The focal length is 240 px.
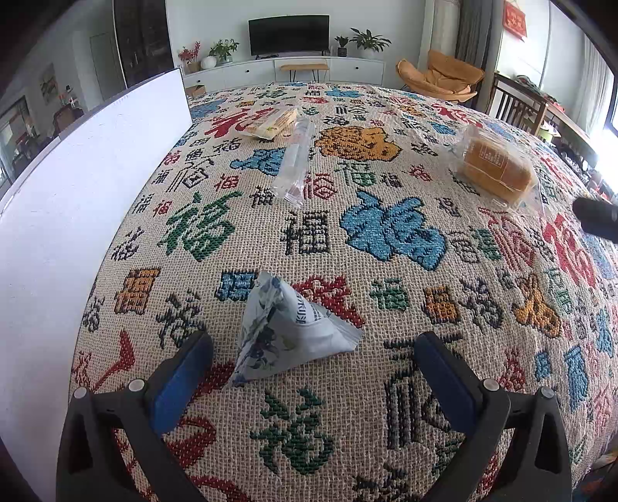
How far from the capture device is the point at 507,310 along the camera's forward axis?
0.369 feet

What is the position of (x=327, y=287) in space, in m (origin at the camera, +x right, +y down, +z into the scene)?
(0.008, 0.012, 0.127)

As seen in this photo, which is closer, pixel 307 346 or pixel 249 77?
pixel 307 346

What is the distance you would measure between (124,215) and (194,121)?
228 mm

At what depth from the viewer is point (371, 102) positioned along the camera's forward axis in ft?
1.057

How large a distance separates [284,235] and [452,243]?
0.114 m

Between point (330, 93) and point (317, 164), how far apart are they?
273mm

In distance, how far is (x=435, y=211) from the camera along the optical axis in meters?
0.163

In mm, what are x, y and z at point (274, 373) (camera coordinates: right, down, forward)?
(-16, 46, 94)

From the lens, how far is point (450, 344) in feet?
0.345

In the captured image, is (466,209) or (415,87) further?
(415,87)

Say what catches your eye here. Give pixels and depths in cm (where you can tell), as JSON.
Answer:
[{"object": "sandwich pack", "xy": [272, 122], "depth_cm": 22.5}, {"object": "cloth", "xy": [386, 386], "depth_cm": 9.6}, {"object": "clear packet", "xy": [294, 162]}, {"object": "white-blue pouch", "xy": [286, 336], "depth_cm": 8.3}]

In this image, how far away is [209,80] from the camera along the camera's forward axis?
6.163 ft

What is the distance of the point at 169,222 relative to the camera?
0.158 meters

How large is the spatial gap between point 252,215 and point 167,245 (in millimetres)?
66

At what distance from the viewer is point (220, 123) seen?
27.2 cm

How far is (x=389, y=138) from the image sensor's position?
0.236 meters

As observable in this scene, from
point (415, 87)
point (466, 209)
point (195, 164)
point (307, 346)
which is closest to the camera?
point (307, 346)
